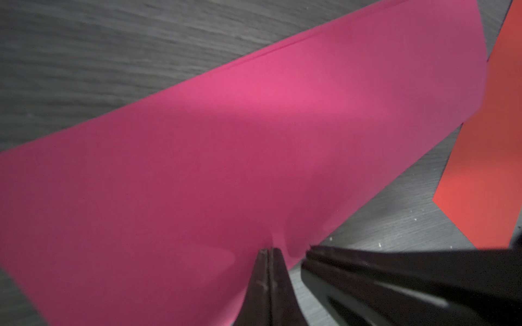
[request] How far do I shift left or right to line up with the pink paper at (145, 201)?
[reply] left: 4.7 cm
